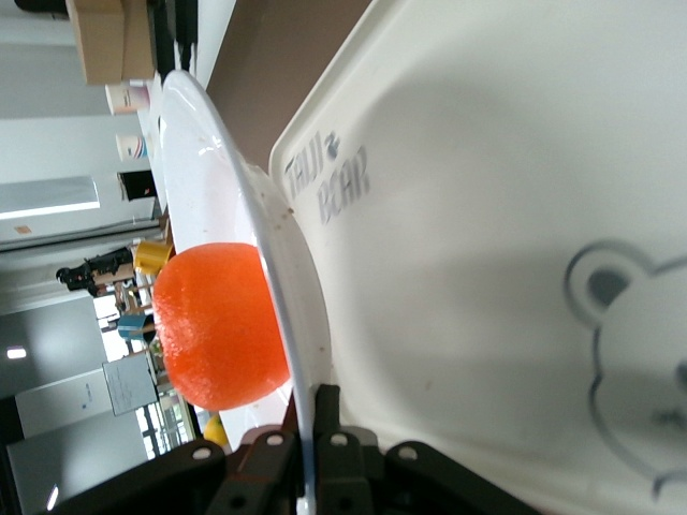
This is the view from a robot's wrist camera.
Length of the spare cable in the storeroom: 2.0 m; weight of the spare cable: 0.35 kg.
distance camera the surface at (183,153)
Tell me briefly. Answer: Approximately 25.3 cm.
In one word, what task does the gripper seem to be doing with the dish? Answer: Grasping
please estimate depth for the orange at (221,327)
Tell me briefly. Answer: 19.0 cm.
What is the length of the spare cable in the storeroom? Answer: 2.0 m
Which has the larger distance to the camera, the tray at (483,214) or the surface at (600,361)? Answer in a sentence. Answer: The tray at (483,214), it's more distant.
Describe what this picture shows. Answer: A sideways view from a gripper shows its dark jaws at the rim of a white dish, with a bright orange rounded object and a cream tray with a cartoon face nearby, and a cluttered room behind.
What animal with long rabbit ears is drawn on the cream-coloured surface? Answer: The drawn animal has round ears like a bear's, not long rabbit ears.
